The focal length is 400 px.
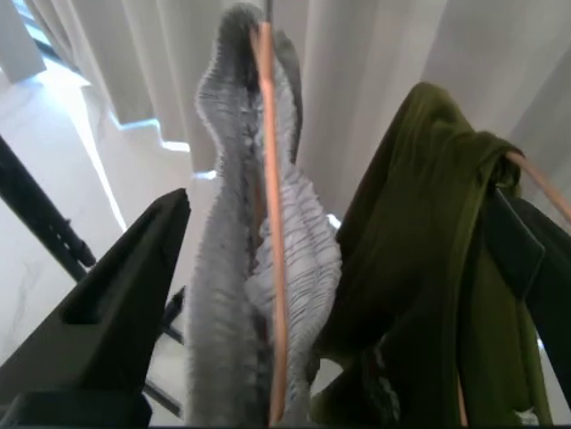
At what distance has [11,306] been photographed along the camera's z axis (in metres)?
1.163

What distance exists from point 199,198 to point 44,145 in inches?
24.87

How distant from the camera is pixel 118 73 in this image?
1388 mm

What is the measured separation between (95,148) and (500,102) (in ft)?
4.535

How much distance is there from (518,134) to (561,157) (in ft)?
0.301

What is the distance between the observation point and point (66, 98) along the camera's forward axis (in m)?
1.656

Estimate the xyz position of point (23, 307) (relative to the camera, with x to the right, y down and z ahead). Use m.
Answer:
(-0.750, 0.268, 1.163)

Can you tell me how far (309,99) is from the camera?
38.04 inches

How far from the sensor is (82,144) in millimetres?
1525

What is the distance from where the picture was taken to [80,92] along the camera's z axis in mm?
1679

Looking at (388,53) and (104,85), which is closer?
(388,53)

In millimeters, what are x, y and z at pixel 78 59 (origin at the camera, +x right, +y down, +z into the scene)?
(-782, -589, 1518)

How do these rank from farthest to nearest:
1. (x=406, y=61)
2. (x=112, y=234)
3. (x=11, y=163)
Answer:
(x=112, y=234) → (x=406, y=61) → (x=11, y=163)

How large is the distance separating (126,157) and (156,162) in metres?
0.115

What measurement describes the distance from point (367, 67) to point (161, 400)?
969 millimetres

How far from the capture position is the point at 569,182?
73.3 centimetres

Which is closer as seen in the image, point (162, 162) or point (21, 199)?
point (21, 199)

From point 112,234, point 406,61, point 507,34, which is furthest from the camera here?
point 112,234

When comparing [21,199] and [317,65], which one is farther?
[317,65]

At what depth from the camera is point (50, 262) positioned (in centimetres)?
124.6

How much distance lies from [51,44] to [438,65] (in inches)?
59.55

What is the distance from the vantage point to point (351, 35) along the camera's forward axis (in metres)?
0.807

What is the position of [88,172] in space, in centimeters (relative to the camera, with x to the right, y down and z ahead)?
(-70.9, -15.2, 145.1)
